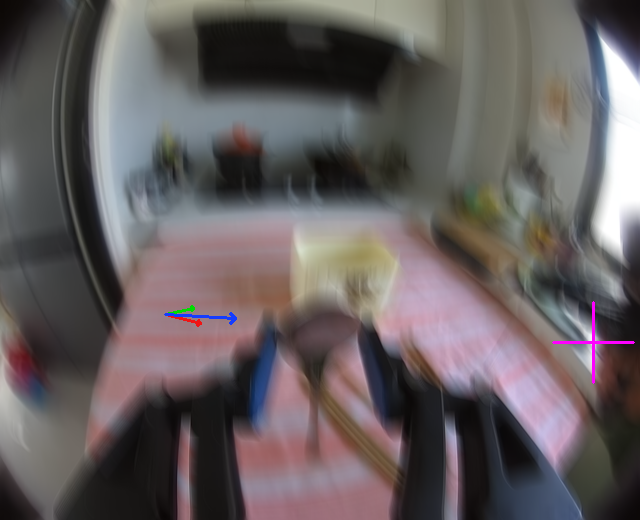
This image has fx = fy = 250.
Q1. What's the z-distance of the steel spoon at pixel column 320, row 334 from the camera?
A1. 11.5 centimetres

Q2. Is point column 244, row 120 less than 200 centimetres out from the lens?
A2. yes

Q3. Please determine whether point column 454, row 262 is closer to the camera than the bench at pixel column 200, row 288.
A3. no

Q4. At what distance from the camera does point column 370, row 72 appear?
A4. 88.3 centimetres

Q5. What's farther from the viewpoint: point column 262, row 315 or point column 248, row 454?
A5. point column 262, row 315

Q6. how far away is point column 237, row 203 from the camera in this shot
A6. 74.7 centimetres

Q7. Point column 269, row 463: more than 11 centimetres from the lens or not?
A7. yes

